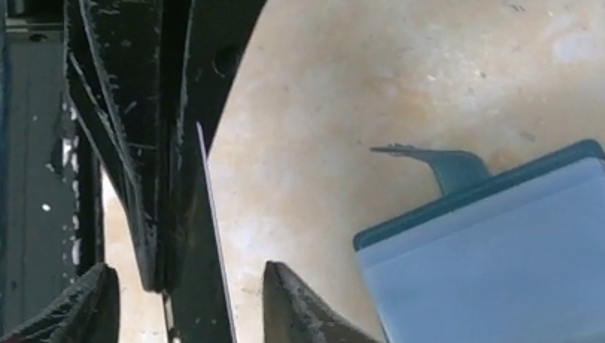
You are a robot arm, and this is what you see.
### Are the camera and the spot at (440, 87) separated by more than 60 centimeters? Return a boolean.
False

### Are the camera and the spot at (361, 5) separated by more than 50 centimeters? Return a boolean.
False

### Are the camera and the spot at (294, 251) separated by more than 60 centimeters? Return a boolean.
False

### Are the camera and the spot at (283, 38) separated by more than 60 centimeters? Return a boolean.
False

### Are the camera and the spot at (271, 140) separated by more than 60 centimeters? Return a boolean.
False

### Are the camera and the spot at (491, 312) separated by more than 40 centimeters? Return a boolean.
False

